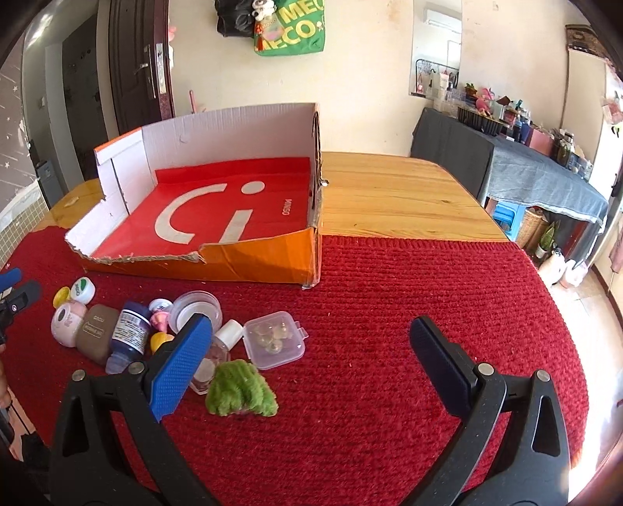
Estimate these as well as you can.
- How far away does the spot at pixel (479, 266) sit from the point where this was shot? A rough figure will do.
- About 0.20 m
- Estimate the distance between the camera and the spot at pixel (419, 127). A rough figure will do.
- About 1.09 m
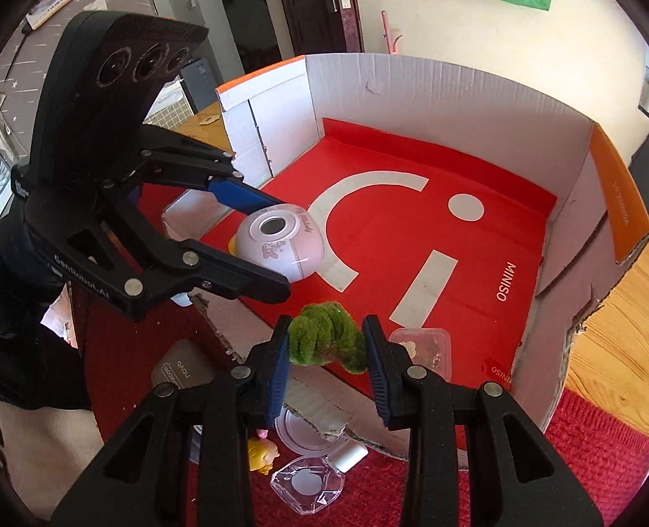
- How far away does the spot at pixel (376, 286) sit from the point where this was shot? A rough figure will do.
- About 0.17 m
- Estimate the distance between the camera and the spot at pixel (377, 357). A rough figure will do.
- About 0.09 m
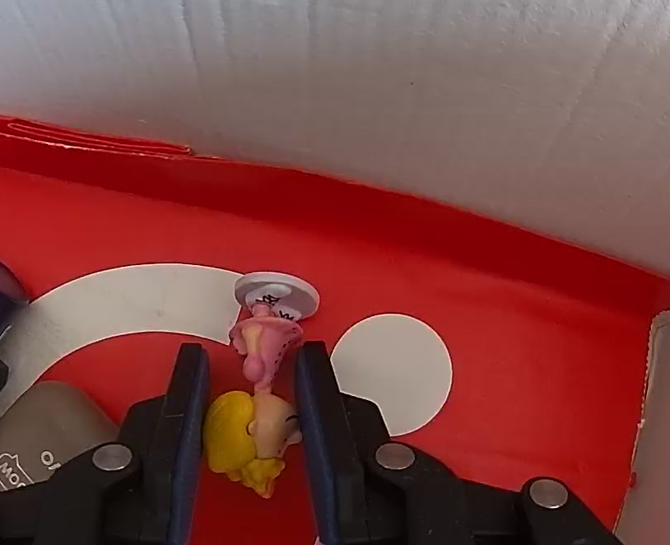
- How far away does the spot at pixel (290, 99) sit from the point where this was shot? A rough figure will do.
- About 0.09 m
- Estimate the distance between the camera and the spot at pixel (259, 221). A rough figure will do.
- About 0.13 m
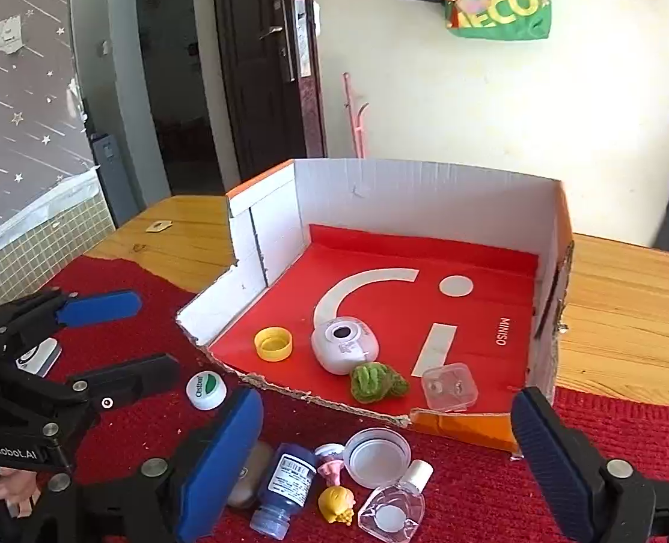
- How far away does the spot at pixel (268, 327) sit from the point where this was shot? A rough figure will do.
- About 0.33 m
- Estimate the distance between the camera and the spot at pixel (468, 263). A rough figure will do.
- About 0.36 m
